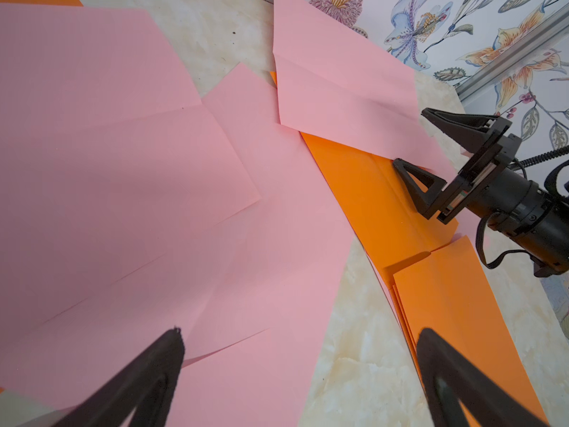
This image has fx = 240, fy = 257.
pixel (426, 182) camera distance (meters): 0.321
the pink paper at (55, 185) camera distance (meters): 0.166
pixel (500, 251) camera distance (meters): 0.414
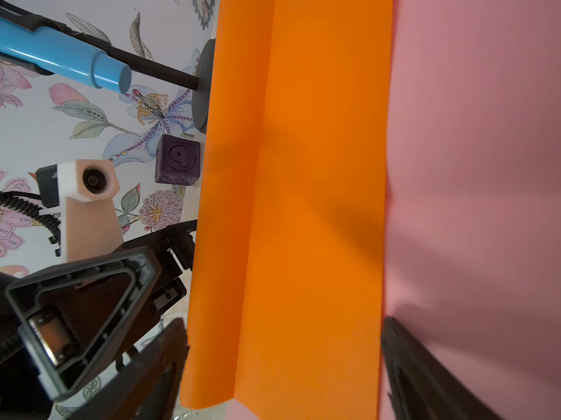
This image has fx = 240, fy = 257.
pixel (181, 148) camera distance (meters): 0.346
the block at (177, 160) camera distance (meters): 0.342
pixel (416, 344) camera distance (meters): 0.078
